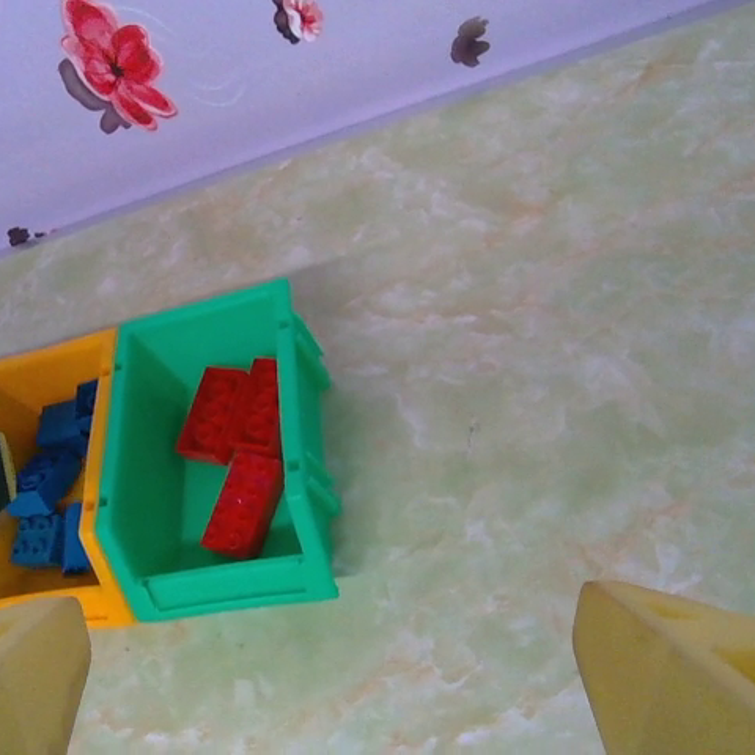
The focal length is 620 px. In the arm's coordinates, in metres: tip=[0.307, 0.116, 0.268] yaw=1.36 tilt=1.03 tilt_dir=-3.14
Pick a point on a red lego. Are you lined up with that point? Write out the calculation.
Red lego: pixel (252, 491)
Where the gripper would land if lowered vertically: (507, 710)
Gap right in the picture ≈ -0.128 m
Gap up in the picture ≈ 0.122 m
Picture right, in the arm's axes = (cos(yaw), sin(yaw)) = (cos(1.36), sin(1.36)) = (0.209, 0.978)
Picture up, in the arm's axes = (-sin(yaw), cos(yaw)) = (-0.978, 0.209)
Move = gap right × picture right + gap up × picture up = -0.128 × (0.209, 0.978) + 0.122 × (-0.978, 0.209) = (-0.146, -0.100) m
New position = tip + move = (0.307, 0.116) + (-0.146, -0.100) = (0.161, 0.016) m
Distance to move = √((-0.146)² + (-0.100)²) = 0.177 m
Lined up (within 0.02 m)? 0.177 ≥ 0.02, so no
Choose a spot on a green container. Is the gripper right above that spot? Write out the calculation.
Green container: pixel (158, 496)
Where the gripper would land if lowered vertically: (507, 710)
Gap right in the picture ≈ -0.188 m
Gap up in the picture ≈ 0.123 m
Picture right, in the arm's axes = (cos(yaw), sin(yaw)) = (cos(1.36), sin(1.36)) = (0.209, 0.978)
Picture up, in the arm's axes = (-sin(yaw), cos(yaw)) = (-0.978, 0.209)
Move = gap right × picture right + gap up × picture up = -0.188 × (0.209, 0.978) + 0.123 × (-0.978, 0.209) = (-0.160, -0.158) m
New position = tip + move = (0.307, 0.116) + (-0.160, -0.158) = (0.147, -0.042) m
Distance to move = √((-0.160)² + (-0.158)²) = 0.225 m
Lined up (within 0.02 m)? 0.225 ≥ 0.02, so no
